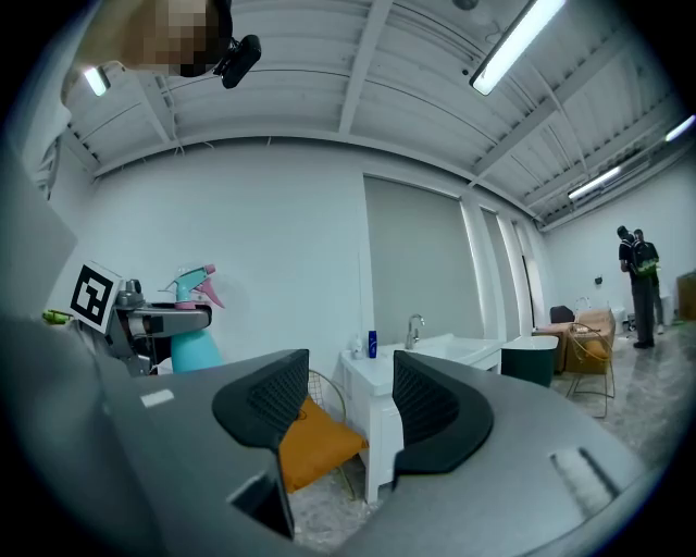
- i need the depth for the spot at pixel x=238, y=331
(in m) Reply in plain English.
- Along the camera's viewing axis, the spot at pixel x=238, y=331 is 0.90 metres out.
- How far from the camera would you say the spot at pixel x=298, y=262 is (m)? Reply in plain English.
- Measured from the camera, the spot at pixel x=298, y=262 is 1.11 metres away.
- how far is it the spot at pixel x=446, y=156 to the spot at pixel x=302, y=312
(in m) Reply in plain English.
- The spot at pixel x=302, y=312 lies at a distance from the spot at pixel x=446, y=156 of about 2.43 metres.
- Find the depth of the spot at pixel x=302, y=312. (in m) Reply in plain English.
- In this image, the depth of the spot at pixel x=302, y=312 is roughly 1.03 metres.
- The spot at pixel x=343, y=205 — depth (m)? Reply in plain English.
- Relative to the camera, the spot at pixel x=343, y=205 sits at a depth of 1.31 metres.
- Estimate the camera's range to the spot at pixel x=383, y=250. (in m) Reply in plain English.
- Measured from the camera, the spot at pixel x=383, y=250 is 1.48 metres away.
